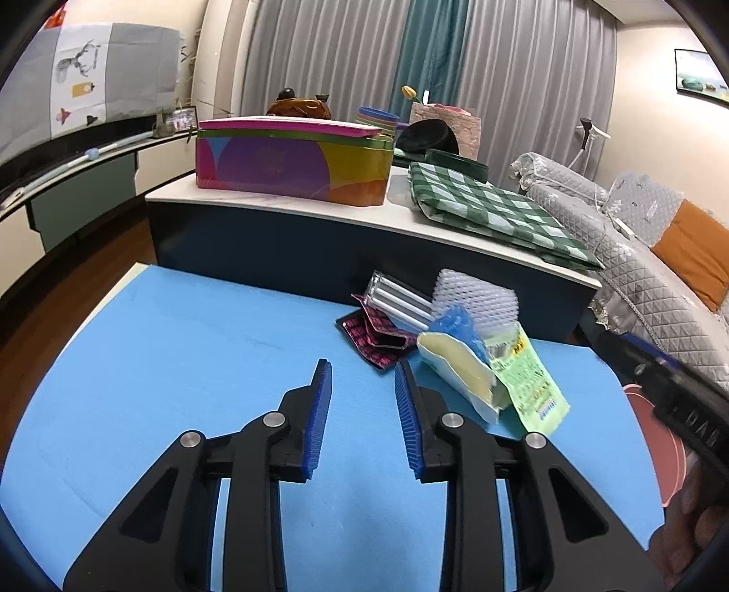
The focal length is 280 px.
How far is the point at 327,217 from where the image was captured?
10.12 inches

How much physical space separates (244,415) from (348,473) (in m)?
0.088

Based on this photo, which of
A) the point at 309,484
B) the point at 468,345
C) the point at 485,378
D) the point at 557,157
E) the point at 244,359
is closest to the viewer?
the point at 309,484

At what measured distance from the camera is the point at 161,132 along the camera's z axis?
0.986m

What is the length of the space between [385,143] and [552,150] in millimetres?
2224

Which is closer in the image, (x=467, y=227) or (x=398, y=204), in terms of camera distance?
(x=467, y=227)

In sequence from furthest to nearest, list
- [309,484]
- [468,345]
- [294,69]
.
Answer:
1. [294,69]
2. [468,345]
3. [309,484]

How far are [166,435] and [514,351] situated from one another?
0.321 m

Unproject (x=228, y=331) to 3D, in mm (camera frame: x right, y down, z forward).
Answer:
(-132, 33, 248)

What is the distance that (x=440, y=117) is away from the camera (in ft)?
2.106

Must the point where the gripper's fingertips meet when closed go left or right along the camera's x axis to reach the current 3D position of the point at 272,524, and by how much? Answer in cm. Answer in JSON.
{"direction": "left", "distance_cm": 1.9}

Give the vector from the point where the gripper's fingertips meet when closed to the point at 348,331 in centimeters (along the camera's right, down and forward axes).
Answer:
(-1.5, -0.2, 13.2)

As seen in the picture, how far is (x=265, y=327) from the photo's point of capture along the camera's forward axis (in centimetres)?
26.2

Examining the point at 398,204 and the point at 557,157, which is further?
the point at 557,157

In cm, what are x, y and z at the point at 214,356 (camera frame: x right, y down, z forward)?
(-13.4, 5.3, 22.1)

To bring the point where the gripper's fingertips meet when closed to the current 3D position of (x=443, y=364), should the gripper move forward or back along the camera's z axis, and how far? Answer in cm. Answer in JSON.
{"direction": "forward", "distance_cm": 5.8}

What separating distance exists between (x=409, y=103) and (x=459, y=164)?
1.566m

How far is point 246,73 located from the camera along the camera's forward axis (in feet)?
4.788

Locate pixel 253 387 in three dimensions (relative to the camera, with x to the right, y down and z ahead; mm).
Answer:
(-90, 74, 207)

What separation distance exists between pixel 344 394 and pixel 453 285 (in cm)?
13.6

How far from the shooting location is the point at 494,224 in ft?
0.861

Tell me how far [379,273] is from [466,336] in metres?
0.112

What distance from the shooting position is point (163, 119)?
38.89 inches

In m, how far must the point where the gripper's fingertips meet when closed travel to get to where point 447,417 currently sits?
0.059

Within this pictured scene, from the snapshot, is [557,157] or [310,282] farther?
[557,157]

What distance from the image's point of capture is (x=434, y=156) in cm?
49.4

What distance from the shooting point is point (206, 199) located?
0.259 metres
